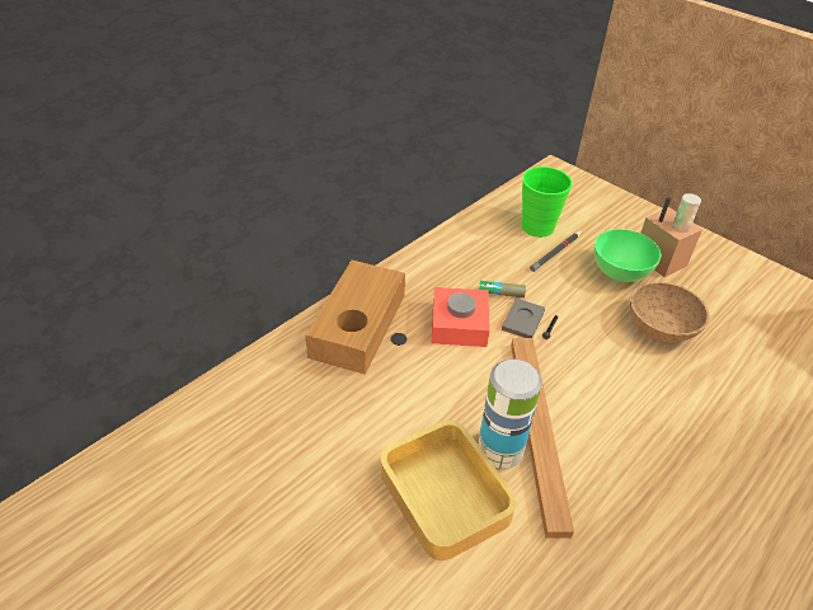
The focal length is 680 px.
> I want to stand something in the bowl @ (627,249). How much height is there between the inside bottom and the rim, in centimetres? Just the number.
4.3
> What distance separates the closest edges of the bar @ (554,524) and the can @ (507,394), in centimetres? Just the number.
0.8
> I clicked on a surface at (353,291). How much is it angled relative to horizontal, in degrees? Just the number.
0
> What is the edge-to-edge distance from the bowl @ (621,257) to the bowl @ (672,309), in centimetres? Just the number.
1.7
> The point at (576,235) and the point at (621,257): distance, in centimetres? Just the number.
7.8
